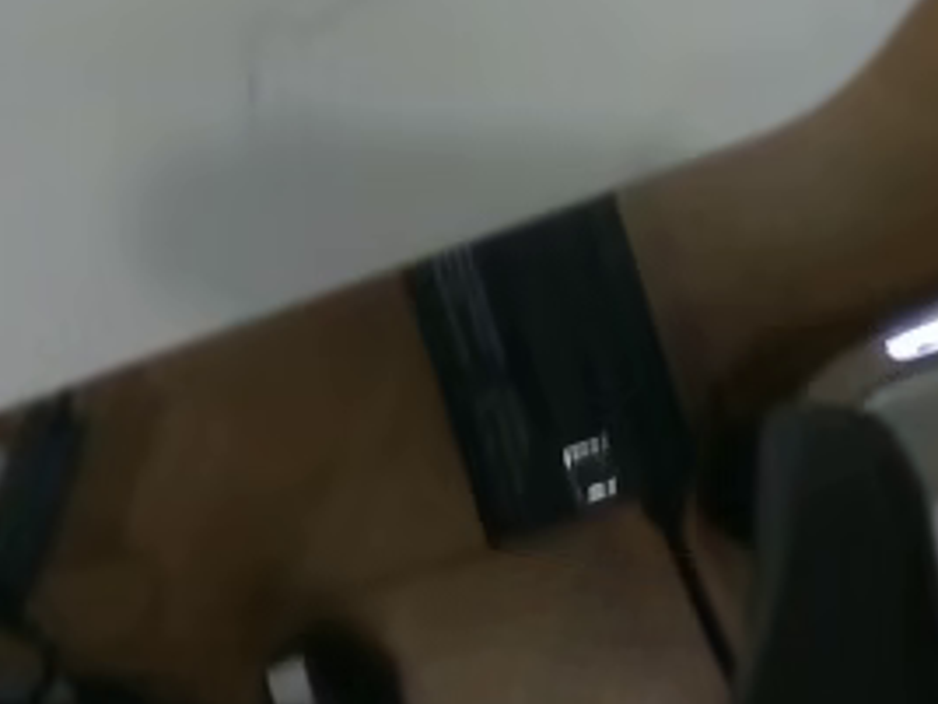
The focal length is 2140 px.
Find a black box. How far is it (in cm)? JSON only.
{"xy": [551, 362], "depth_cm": 146.1}
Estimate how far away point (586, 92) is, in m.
0.374
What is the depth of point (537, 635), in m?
1.477
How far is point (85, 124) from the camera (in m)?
0.373
